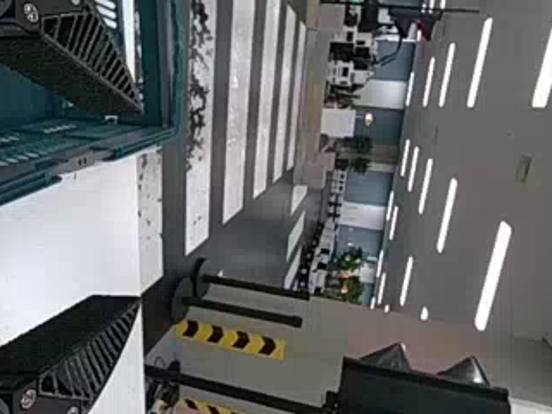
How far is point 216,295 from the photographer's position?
3219 mm

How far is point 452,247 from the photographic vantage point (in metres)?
5.633

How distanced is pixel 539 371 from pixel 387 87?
12.031 metres

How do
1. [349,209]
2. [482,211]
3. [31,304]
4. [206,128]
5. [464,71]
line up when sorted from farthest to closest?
[349,209], [464,71], [482,211], [206,128], [31,304]

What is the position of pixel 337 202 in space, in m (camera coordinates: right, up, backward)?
(2.305, 0.166, -14.183)

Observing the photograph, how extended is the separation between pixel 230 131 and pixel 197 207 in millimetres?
811

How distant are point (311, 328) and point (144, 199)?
61.29 inches

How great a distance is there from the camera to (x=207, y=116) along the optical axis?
2.705 m

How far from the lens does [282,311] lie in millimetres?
3101

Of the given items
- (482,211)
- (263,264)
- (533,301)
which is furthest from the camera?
(263,264)

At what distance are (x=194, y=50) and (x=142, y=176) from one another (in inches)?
36.15

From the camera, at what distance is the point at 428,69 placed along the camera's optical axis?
10.080 metres

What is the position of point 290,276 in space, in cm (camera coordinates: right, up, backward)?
(31.7, -153.0, -821.5)

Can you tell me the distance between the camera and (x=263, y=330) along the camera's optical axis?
2.715 m

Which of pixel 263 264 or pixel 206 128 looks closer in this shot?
pixel 206 128

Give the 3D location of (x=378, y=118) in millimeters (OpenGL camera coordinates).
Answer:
(3647, 3171, -13322)

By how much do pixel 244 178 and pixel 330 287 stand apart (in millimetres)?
7309

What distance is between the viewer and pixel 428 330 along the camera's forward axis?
2.897m

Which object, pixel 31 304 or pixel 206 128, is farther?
pixel 206 128

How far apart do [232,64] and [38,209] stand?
9.234 feet

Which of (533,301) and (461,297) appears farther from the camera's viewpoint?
(461,297)

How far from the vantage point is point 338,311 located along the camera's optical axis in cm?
307.5

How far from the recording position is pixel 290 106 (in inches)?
218.28
